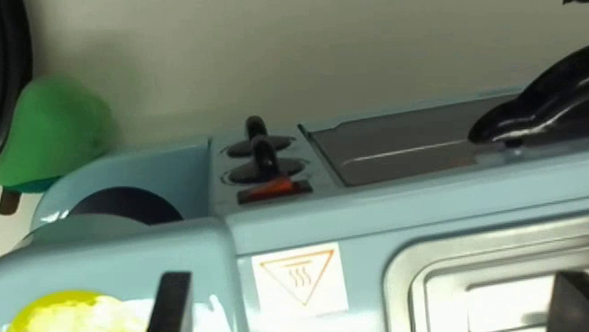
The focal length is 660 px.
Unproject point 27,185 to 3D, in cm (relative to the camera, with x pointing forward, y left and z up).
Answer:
(40.4, 16.8, -1.2)

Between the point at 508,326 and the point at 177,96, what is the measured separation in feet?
0.838

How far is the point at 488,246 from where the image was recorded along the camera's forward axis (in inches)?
10.85

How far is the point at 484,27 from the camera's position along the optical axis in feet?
1.505

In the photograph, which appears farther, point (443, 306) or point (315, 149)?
point (315, 149)

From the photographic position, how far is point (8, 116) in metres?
0.413

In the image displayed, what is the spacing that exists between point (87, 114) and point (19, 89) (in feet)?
0.167

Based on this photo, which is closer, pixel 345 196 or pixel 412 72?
pixel 345 196

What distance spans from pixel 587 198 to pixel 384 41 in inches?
8.15

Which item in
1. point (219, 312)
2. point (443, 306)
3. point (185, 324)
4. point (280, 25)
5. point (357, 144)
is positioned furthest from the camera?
point (280, 25)

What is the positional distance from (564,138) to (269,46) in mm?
214

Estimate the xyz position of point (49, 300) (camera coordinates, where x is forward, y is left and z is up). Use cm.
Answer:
(25.3, 9.7, -5.3)

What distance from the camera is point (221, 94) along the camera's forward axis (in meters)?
0.446

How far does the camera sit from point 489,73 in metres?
0.466

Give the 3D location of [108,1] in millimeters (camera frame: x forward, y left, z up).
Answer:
(426, 120, 106)

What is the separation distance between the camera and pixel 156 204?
41.8 cm

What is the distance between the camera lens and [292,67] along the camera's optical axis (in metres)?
0.448

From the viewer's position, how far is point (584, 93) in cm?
28.2

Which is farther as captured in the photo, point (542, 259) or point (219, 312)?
point (542, 259)

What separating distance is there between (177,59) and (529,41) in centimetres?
23.5

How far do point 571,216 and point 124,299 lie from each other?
0.603ft

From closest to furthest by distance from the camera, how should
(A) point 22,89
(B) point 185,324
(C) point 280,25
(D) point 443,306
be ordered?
(B) point 185,324 → (D) point 443,306 → (A) point 22,89 → (C) point 280,25

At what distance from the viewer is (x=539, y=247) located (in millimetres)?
281
